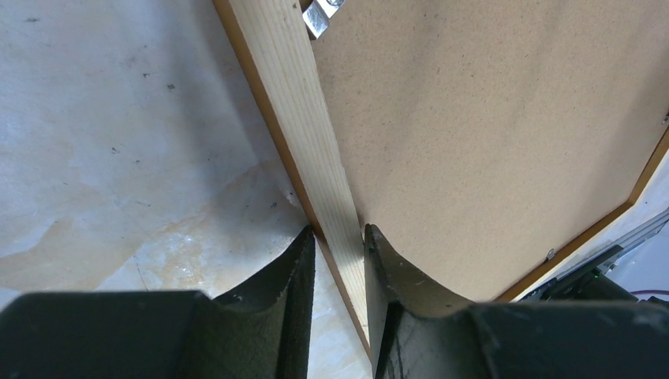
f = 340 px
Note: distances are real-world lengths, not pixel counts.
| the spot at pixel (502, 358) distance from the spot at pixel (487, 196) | 0.192 metres |
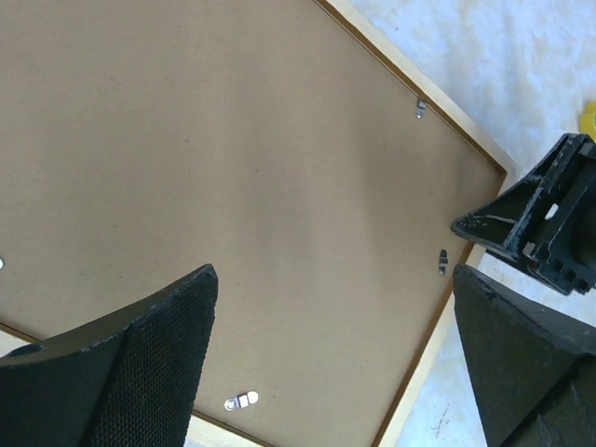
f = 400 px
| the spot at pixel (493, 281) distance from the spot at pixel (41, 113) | 0.278 metres |
